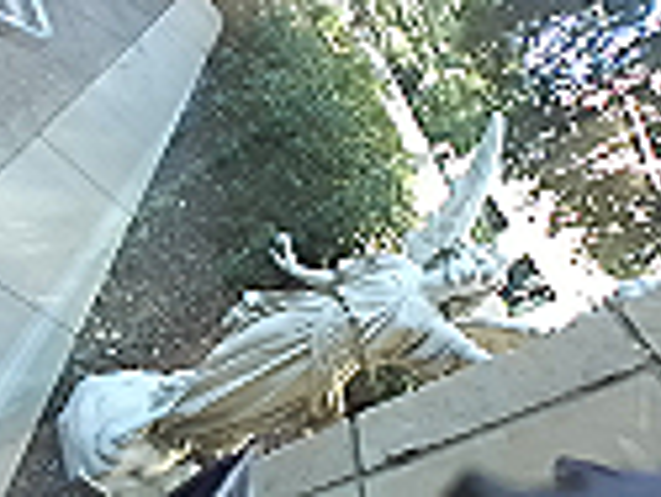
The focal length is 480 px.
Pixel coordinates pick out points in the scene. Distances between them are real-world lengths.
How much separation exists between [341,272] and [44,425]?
3.100 feet

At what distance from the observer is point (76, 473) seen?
4.055 feet

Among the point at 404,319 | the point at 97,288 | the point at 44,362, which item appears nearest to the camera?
the point at 404,319

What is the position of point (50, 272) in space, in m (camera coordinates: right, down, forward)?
(-0.925, 0.079, 1.587)

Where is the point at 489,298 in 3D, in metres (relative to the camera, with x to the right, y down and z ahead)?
(0.431, 0.137, 1.291)

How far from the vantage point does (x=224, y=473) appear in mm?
146

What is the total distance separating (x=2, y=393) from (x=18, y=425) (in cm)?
9.6

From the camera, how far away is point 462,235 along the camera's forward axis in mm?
1287

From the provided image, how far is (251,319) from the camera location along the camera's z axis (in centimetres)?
126.7

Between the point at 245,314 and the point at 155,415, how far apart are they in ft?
1.113

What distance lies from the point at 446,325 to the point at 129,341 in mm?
1189

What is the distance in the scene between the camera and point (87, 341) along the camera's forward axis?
5.321 feet

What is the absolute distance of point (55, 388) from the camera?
1442mm

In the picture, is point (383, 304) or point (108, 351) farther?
point (108, 351)

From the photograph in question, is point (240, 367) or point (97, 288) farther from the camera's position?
point (97, 288)

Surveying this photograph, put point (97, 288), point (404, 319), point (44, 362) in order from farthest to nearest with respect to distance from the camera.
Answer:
1. point (97, 288)
2. point (44, 362)
3. point (404, 319)

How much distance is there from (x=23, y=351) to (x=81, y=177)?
80.4cm

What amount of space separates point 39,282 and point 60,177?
0.457 m

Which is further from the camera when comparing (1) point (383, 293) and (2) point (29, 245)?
(2) point (29, 245)

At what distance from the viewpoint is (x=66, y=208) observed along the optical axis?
1.795 m

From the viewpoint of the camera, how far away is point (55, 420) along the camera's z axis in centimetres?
137.0

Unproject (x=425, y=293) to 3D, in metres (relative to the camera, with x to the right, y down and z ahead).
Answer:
(0.244, 0.115, 1.219)

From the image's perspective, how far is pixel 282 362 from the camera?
44.94 inches
